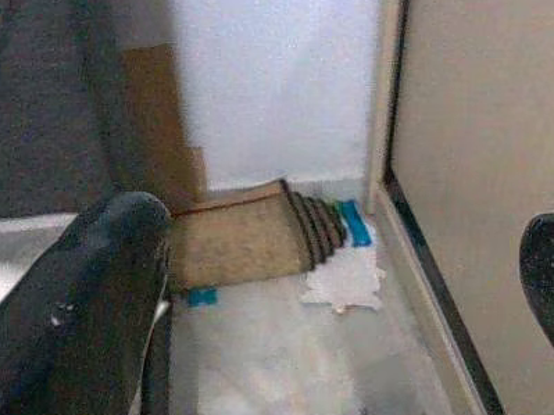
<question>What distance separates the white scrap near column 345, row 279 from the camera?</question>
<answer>1098 mm</answer>
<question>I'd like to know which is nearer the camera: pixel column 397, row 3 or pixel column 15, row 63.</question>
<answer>pixel column 15, row 63</answer>
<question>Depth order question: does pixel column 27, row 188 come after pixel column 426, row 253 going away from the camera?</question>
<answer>no</answer>
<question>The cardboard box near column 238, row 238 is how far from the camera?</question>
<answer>1075 mm</answer>
